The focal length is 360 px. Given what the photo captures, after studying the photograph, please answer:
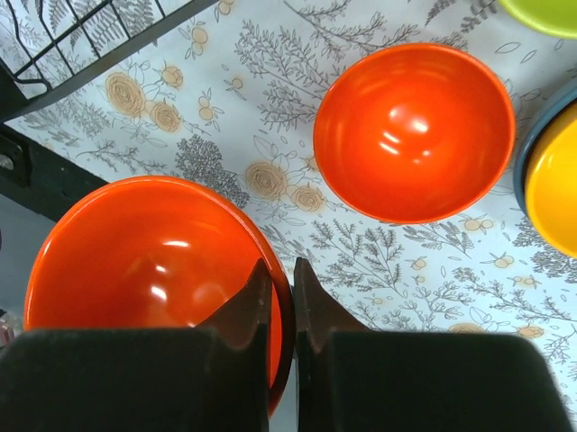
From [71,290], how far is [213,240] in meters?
0.065

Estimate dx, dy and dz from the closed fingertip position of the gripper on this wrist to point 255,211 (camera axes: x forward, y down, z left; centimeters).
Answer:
(20.1, -2.7, 3.1)

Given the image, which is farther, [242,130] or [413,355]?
[242,130]

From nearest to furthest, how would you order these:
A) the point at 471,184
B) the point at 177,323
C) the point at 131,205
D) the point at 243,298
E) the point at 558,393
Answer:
the point at 558,393 → the point at 243,298 → the point at 131,205 → the point at 177,323 → the point at 471,184

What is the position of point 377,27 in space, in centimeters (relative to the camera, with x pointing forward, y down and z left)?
(22.6, -12.4, -5.7)

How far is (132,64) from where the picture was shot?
29.4cm

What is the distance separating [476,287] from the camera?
0.324 m

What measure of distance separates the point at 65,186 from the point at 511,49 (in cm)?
45.4

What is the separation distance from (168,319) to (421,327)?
288 mm

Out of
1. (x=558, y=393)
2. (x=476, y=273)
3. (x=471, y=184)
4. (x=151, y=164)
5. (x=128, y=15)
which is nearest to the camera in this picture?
(x=558, y=393)

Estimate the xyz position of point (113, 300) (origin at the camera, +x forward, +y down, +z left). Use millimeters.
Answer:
(172, 39, 86)

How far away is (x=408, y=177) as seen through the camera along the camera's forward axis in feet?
0.802

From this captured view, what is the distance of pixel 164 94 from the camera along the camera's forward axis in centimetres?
30.2

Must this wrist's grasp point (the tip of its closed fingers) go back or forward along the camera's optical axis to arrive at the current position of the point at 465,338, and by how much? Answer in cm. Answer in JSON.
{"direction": "back", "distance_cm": 11.6}

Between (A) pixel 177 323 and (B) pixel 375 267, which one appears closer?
(A) pixel 177 323

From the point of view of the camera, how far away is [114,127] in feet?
1.115

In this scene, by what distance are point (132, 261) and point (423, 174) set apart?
0.618 feet

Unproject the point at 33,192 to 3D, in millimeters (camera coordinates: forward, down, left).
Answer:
(440, -35, 321)

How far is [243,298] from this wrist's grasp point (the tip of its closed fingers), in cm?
5.3

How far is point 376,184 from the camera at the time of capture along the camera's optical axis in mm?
249

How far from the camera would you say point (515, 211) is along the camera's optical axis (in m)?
0.270

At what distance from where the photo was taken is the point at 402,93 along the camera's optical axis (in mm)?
219

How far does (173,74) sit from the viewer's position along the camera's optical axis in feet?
0.947

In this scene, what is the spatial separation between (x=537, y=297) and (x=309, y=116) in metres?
0.255

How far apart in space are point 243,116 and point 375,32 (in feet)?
0.390

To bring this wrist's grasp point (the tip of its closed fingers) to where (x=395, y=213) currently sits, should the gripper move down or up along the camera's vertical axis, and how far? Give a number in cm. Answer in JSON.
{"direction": "up", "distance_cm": 2.3}

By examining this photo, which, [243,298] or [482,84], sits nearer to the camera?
[243,298]
